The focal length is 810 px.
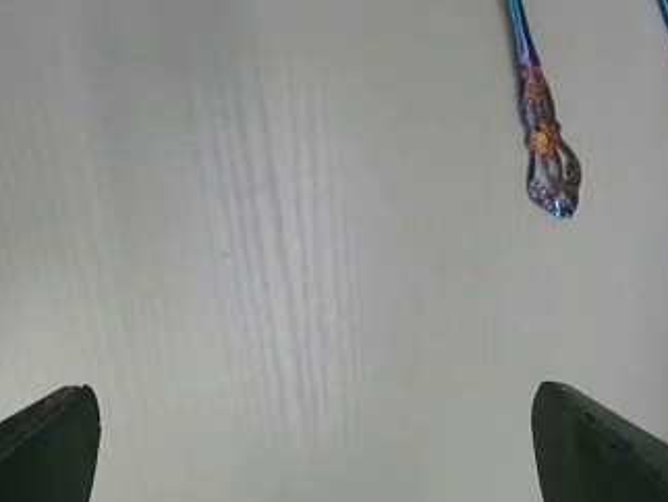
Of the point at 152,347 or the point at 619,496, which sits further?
the point at 152,347

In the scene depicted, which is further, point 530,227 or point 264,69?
point 530,227

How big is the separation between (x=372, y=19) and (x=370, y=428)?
0.486 feet

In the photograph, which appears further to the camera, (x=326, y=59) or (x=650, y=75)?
(x=650, y=75)

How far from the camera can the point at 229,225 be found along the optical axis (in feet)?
0.88

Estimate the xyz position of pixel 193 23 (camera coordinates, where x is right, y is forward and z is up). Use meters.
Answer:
(-0.043, 0.251, 0.069)

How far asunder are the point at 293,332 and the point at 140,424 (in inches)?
2.42

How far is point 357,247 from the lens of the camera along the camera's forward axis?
290 millimetres

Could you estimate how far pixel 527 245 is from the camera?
0.32 meters

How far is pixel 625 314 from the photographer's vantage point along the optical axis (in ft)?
1.16

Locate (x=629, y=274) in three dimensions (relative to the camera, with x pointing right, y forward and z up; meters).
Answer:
(0.126, 0.349, -0.011)

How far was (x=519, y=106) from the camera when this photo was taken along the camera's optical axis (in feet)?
1.01

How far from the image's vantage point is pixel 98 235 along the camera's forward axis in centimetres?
25.0

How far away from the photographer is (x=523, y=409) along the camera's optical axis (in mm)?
339

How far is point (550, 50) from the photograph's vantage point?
30.9 cm

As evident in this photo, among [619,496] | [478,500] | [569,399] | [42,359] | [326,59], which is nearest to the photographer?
[619,496]

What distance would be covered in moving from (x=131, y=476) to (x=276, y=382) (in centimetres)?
5.9

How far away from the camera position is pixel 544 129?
0.32 m

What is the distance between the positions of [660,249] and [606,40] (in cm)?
9.5

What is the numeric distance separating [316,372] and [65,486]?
6.72 inches

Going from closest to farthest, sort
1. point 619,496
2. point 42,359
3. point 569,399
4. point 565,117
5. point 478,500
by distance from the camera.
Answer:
point 619,496 < point 569,399 < point 42,359 < point 565,117 < point 478,500

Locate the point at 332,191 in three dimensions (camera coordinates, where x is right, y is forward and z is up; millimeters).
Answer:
(-1, 282, 20)

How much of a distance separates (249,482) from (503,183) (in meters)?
0.15
